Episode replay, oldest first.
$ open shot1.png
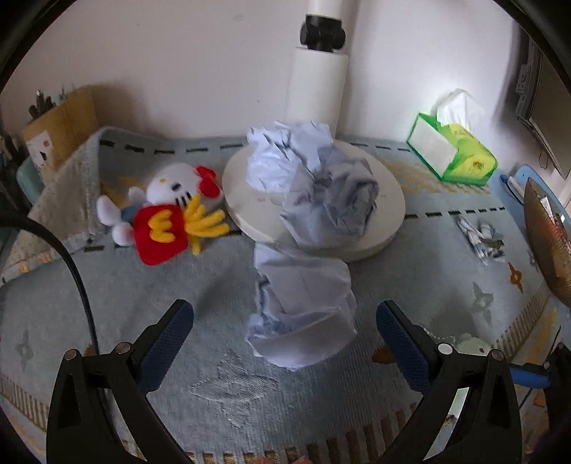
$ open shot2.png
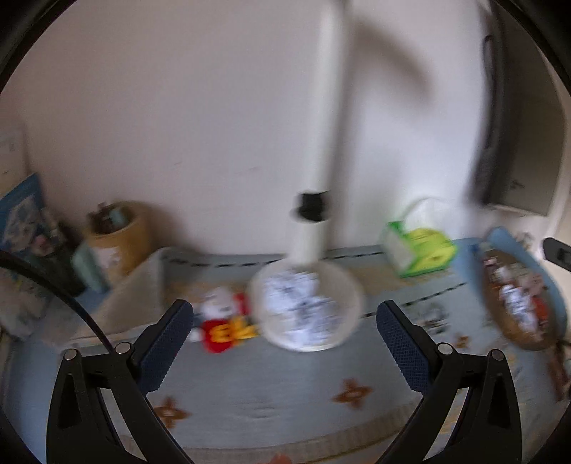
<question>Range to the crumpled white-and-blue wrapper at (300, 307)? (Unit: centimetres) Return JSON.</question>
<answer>{"value_cm": 22.3}</answer>
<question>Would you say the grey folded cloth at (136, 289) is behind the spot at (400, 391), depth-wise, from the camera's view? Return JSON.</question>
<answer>{"value": true}</answer>
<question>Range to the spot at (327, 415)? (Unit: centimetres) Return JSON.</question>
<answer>{"value_cm": 16.6}</answer>
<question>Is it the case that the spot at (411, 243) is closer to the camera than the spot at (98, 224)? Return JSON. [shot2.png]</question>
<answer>{"value": false}</answer>
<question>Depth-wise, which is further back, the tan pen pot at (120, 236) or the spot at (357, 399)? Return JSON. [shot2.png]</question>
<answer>{"value": "tan pen pot at (120, 236)"}</answer>
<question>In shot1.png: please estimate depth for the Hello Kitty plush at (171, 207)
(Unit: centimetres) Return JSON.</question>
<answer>{"value_cm": 12.0}</answer>
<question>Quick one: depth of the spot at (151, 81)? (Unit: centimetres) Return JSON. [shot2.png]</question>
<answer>{"value_cm": 18.5}</answer>
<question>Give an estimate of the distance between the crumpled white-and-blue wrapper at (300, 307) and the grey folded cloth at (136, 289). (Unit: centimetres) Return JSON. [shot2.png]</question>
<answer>{"value_cm": 20.3}</answer>
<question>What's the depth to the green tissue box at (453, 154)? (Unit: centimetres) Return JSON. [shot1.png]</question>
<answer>{"value_cm": 19.2}</answer>
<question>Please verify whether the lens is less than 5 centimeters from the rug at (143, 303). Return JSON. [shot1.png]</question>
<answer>{"value": false}</answer>
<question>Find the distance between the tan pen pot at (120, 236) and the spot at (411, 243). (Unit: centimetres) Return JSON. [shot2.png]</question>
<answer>{"value_cm": 42.5}</answer>
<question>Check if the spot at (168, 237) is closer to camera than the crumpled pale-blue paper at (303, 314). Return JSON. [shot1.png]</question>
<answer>{"value": false}</answer>
